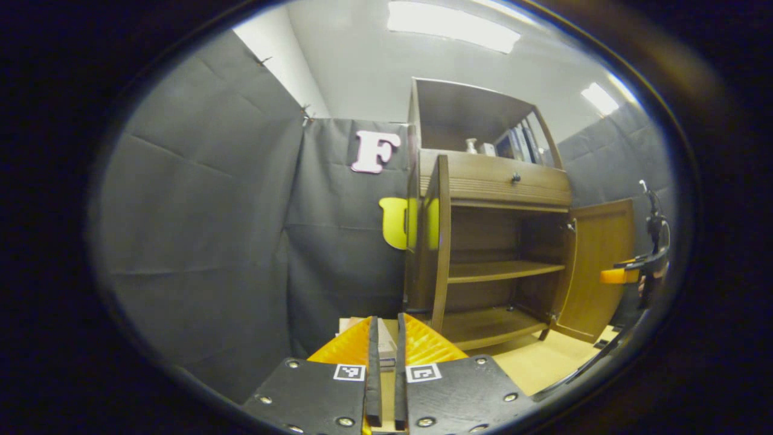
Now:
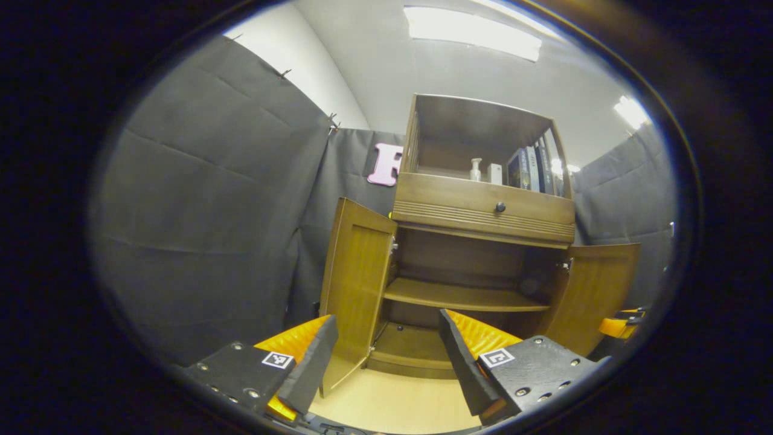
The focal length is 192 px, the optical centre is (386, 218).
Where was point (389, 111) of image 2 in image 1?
[360, 102]
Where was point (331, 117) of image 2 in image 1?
[304, 108]
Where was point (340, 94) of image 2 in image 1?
[306, 87]
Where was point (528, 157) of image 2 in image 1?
[517, 137]
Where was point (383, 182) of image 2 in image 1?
[368, 169]
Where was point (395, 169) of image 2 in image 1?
[379, 156]
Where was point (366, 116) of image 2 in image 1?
[330, 109]
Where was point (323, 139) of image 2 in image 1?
[298, 130]
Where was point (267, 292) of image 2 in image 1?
[265, 307]
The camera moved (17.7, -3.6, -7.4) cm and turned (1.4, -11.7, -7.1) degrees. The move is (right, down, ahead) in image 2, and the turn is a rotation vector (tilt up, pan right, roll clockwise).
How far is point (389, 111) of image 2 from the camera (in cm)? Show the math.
Same point in image 1: (360, 102)
Lens distortion: too large to triangulate
Estimated depth ≈ 217.5 cm
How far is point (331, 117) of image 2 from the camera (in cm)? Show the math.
Same point in image 1: (304, 108)
Lens distortion: too large to triangulate
Estimated depth ≈ 124.8 cm
